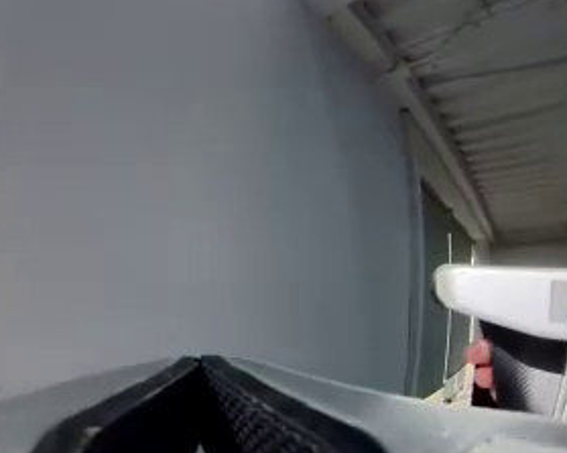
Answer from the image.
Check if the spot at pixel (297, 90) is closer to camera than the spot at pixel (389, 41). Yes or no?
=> yes
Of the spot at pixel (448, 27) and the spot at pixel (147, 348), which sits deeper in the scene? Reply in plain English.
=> Between the spot at pixel (448, 27) and the spot at pixel (147, 348), the more distant from the lens is the spot at pixel (448, 27).
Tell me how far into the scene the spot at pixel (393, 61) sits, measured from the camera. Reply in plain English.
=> Measured from the camera, the spot at pixel (393, 61) is 1.55 metres away.
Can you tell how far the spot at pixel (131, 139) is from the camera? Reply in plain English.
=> The estimated depth of the spot at pixel (131, 139) from the camera is 0.53 metres.
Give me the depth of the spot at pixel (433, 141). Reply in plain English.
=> From the viewpoint of this photo, the spot at pixel (433, 141) is 2.30 metres away.
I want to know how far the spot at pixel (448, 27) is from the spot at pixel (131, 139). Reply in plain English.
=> The distance from the spot at pixel (448, 27) to the spot at pixel (131, 139) is 1.81 metres.
